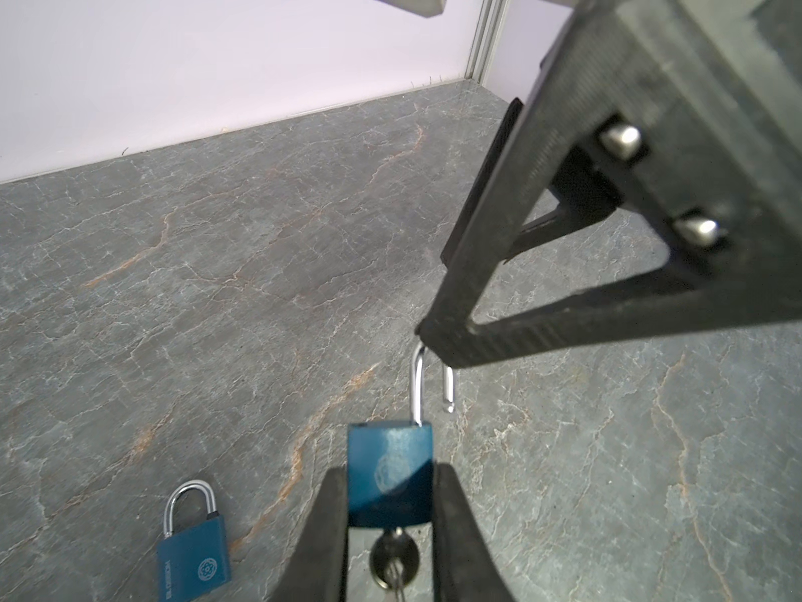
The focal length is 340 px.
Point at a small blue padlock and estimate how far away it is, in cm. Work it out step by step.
Pixel: (191, 553)
Edge pixels: (160, 542), (225, 538)
Apparent span = √((225 - 160)² + (542 - 538)²) = 65 px
Real span ≈ 3.9 cm
Depth = focal length · real span / apparent span = 340 · 3.9 / 65 = 20.4 cm
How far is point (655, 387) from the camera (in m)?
0.320
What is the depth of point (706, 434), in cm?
29.9
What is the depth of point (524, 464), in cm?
26.8
